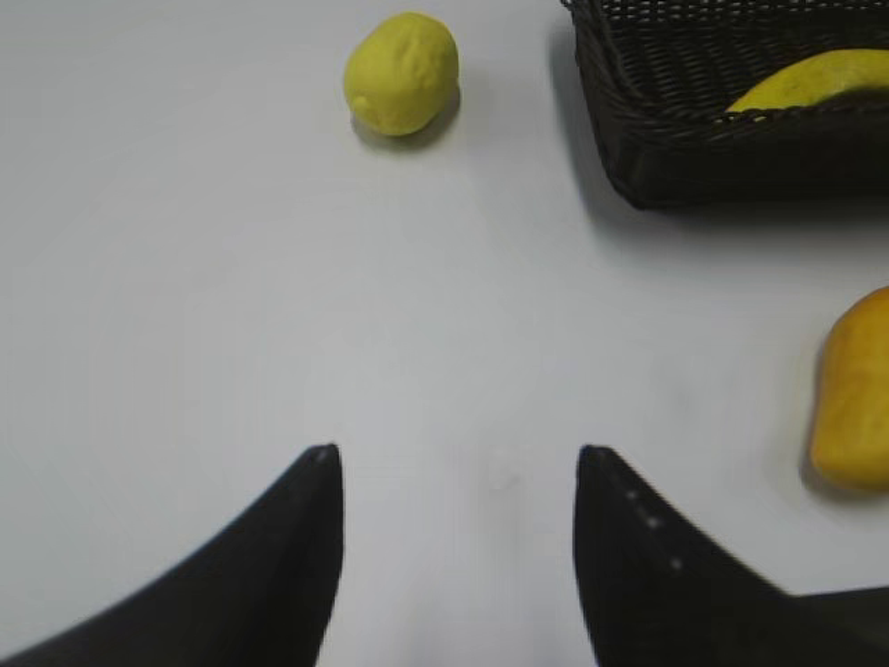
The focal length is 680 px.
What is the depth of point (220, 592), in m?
0.07
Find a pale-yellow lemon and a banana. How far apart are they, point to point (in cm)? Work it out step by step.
Pale-yellow lemon: at (400, 75), depth ≈ 38.4 cm
Banana: at (820, 81), depth ≈ 39.5 cm
Offset across the image ≈ 24.0 cm
Depth offset = 39.5 − 38.4 = 1.1 cm
Distance = √(offset across the image² + depth offset²) = √(24.0² + 1.1²) = 24.0 cm
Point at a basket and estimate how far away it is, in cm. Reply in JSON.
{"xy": [695, 139], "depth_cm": 32.0}
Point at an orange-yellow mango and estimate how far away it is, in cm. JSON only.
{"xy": [853, 396], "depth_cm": 31.5}
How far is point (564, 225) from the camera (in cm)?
40.3
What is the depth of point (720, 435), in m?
0.34
